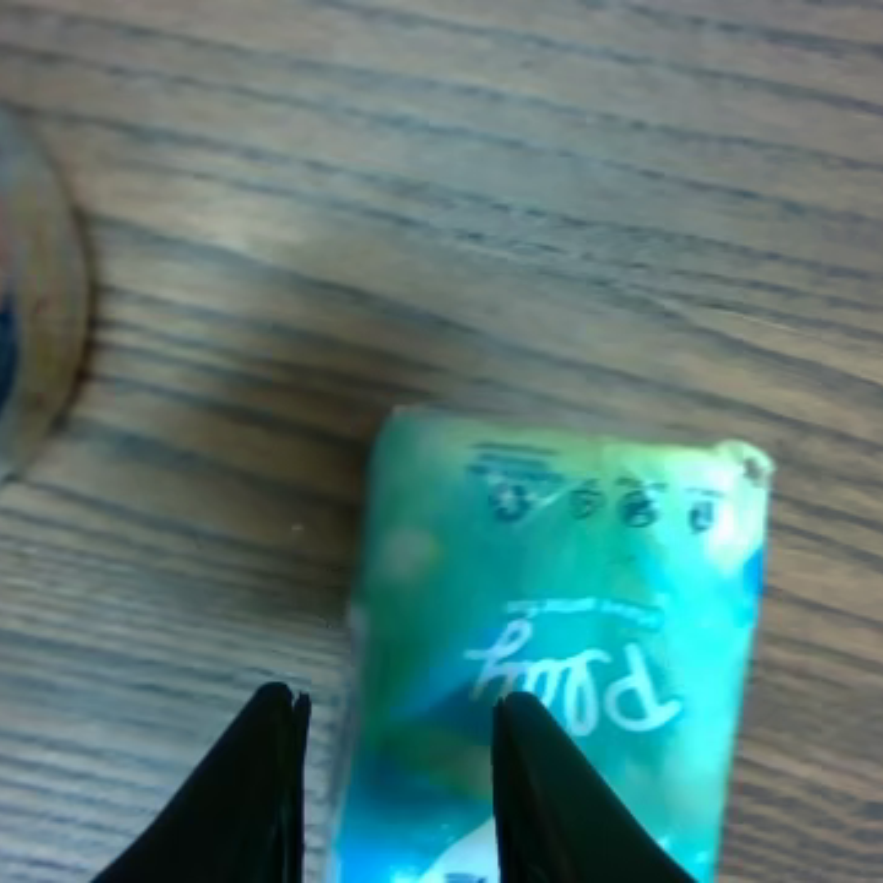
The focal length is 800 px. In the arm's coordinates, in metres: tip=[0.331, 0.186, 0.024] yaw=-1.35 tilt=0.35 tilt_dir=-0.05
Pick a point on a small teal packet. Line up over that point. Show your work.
Small teal packet: at (562, 565)
Where the gripper would land: (419, 722)
Error right in the image ≈ 0.018 m
Error up in the image ≈ 0.020 m
Image right, in the arm's axes = (cos(yaw), sin(yaw)) = (cos(-1.35), sin(-1.35)) = (0.219, -0.976)
Image up, in the arm's axes = (-sin(yaw), cos(yaw)) = (0.976, 0.219)
Move = error right × image right + error up × image up = 0.018 × (0.219, -0.976) + 0.020 × (0.976, 0.219) = (0.023, -0.013) m
New position = tip + move = (0.331, 0.186) + (0.023, -0.013) = (0.354, 0.173) m
Length of the move = √(0.023² + (-0.013)²) = 0.026 m
Lined up before moving (within 0.02 m)? 0.026 ≥ 0.02, so no
